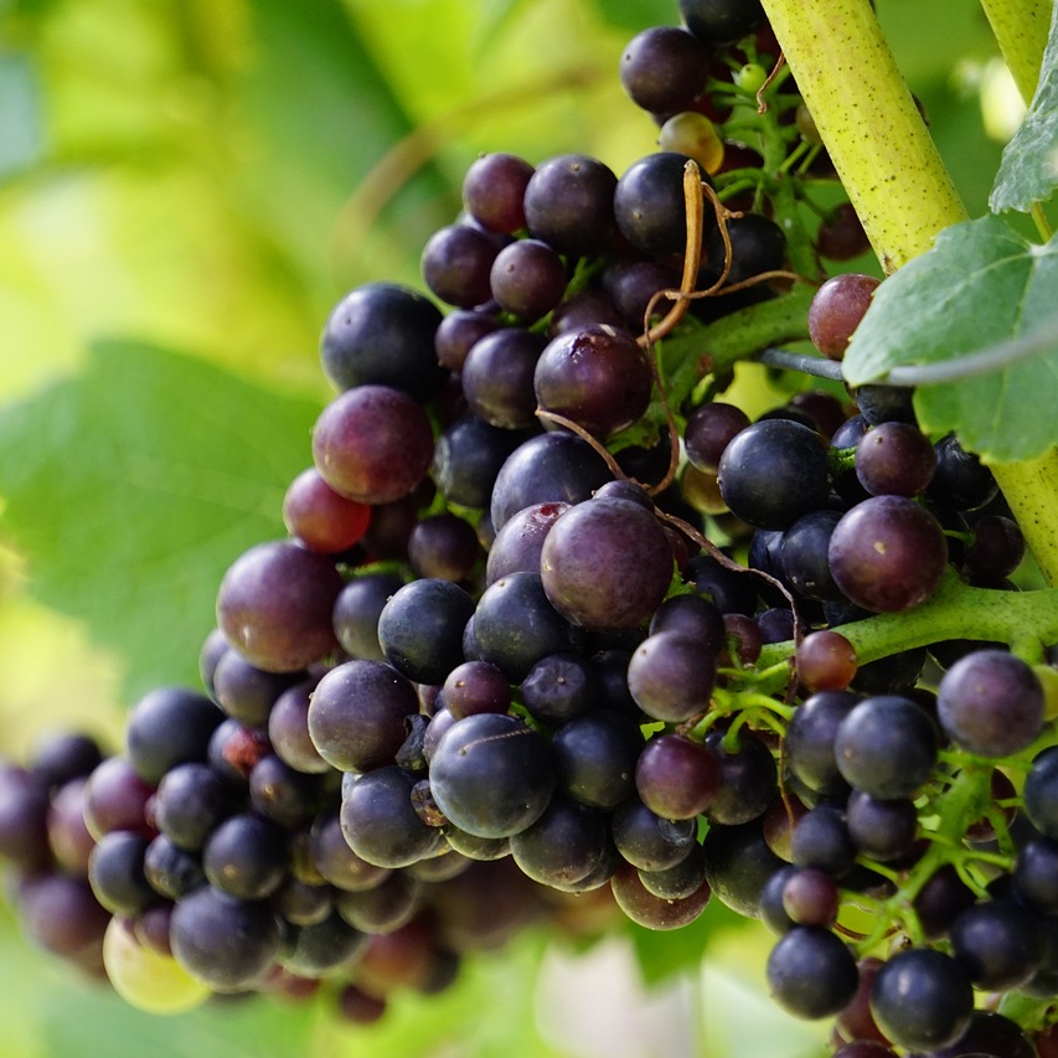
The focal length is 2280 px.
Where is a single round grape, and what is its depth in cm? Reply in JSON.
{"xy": [493, 775], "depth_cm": 26.2}
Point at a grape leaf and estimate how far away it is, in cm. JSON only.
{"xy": [1040, 293], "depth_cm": 26.2}
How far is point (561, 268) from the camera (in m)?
0.305
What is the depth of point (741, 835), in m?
0.277
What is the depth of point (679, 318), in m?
0.295
